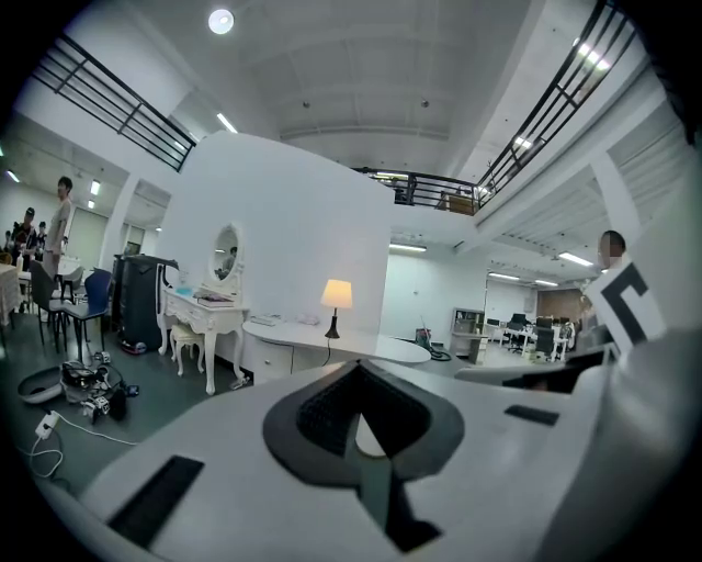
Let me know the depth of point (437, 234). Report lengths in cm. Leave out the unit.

306

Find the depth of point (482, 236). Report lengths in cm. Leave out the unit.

255

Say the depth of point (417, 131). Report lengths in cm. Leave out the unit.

377

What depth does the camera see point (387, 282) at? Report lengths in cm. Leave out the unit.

405

